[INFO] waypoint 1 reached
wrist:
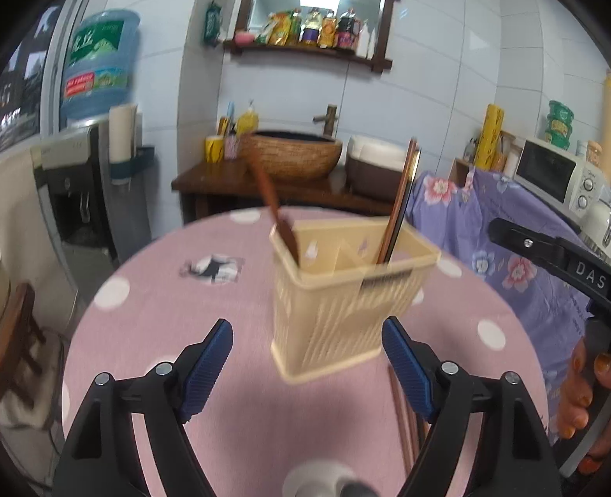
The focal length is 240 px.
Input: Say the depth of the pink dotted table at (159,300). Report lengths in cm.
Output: 29 centimetres
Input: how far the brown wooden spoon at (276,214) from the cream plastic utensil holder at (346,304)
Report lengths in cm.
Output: 8 centimetres
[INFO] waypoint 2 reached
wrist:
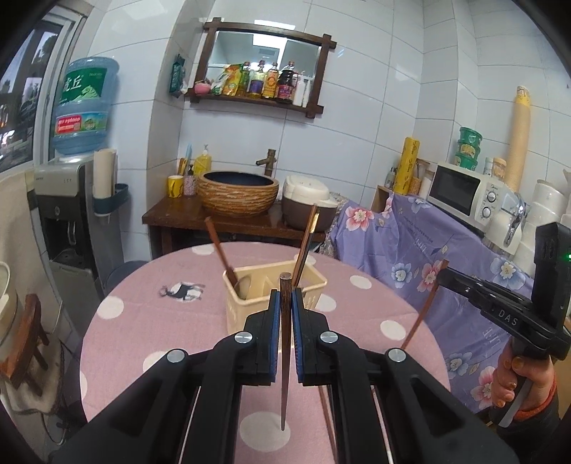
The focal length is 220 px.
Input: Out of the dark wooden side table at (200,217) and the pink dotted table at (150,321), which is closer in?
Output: the pink dotted table
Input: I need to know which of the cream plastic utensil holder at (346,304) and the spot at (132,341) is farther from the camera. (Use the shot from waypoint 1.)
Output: the spot at (132,341)
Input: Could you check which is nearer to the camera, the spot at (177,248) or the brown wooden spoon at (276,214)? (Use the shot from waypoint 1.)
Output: the brown wooden spoon at (276,214)
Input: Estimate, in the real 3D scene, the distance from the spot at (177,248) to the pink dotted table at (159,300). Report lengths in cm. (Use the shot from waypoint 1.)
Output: 13 centimetres
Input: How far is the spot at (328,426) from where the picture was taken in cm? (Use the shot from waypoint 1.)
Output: 19 centimetres
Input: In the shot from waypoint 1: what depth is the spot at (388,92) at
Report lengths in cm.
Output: 92 centimetres
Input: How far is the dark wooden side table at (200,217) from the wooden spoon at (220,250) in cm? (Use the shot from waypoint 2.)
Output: 62 centimetres
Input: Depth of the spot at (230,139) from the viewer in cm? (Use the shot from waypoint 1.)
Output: 92 centimetres
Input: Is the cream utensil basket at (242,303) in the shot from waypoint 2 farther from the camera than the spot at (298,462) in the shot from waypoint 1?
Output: yes
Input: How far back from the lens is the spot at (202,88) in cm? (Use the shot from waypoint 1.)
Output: 74 centimetres
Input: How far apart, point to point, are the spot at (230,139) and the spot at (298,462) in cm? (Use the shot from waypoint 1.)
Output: 106 centimetres
